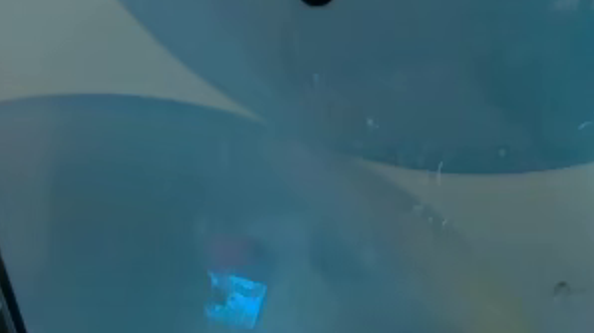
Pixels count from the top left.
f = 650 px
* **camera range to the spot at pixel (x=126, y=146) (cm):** 6.6
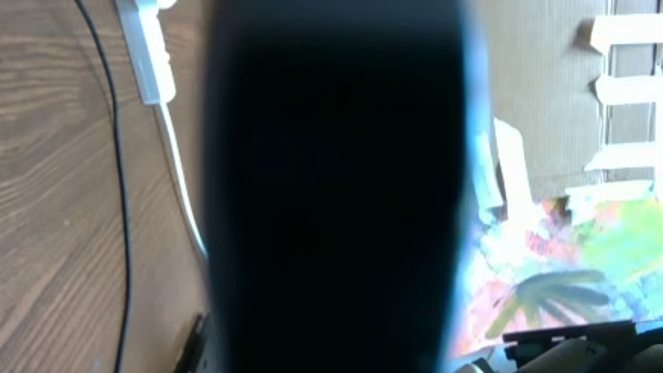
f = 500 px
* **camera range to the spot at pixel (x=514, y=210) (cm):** 110.2
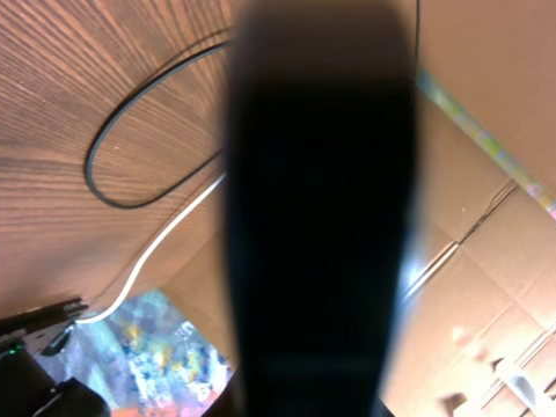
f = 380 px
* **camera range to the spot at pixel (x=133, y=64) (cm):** 26.0
